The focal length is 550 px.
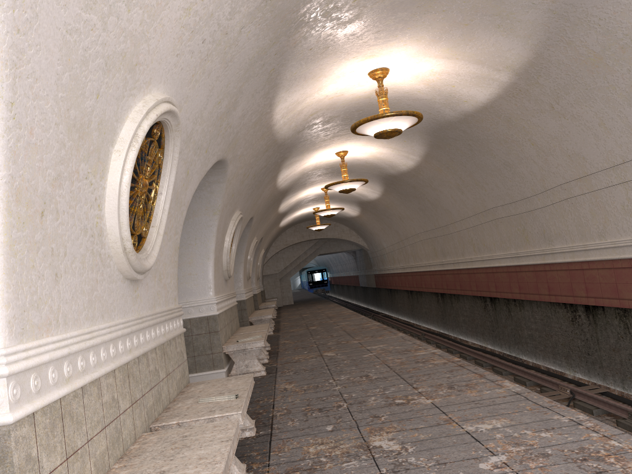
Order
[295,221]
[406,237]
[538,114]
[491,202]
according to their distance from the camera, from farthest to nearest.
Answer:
[295,221] > [406,237] > [491,202] > [538,114]

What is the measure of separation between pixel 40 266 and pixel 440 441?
9.92 feet

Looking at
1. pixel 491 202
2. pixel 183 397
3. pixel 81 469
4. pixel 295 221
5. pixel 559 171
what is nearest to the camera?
pixel 81 469

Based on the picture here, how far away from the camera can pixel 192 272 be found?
7.89 metres

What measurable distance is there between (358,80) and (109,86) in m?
5.51

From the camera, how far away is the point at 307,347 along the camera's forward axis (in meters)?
10.4

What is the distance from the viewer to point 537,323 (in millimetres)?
10417

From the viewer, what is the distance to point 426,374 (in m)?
6.39

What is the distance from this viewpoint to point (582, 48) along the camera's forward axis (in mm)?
5957

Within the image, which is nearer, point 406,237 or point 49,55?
point 49,55

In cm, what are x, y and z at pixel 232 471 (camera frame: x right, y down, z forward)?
(-56, 157, 366)

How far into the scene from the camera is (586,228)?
8.13 meters

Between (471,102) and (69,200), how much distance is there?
7066mm

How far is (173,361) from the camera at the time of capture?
4580 mm

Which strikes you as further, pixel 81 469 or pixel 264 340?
pixel 264 340

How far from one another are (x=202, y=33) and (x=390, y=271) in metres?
20.2

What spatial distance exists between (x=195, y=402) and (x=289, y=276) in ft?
81.3

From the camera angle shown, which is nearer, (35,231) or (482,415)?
(35,231)

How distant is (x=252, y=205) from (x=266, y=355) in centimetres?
319

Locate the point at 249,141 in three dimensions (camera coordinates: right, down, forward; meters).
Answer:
(-0.88, -1.26, 7.17)

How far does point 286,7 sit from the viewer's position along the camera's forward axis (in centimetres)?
464

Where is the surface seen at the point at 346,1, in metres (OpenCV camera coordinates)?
(0.29, -2.26, 5.26)

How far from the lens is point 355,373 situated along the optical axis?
7.13 metres
